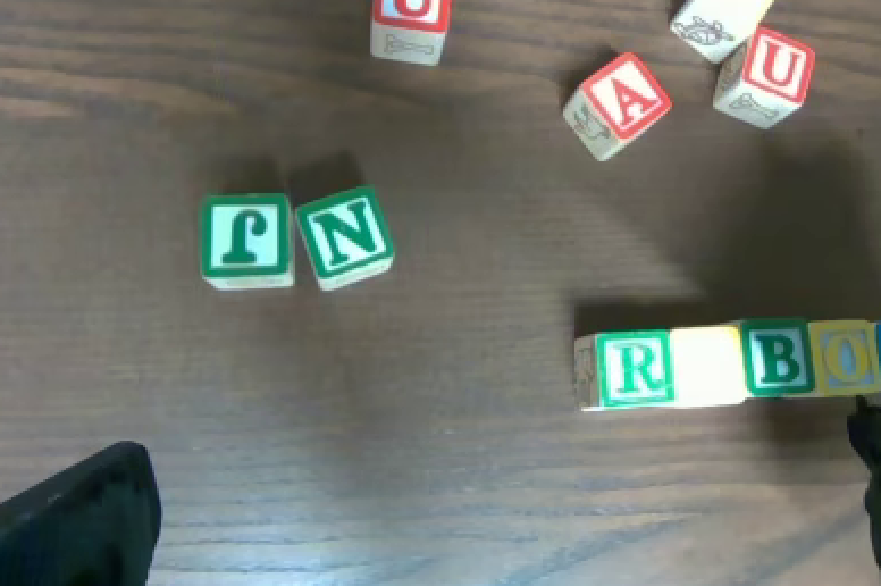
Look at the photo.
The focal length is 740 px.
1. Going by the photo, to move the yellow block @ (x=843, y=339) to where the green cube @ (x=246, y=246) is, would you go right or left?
Left
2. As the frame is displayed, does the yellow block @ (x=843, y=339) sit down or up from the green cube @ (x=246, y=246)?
Down
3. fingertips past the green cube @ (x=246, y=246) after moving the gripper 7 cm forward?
No
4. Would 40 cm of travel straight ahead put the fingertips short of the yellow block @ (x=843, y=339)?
No
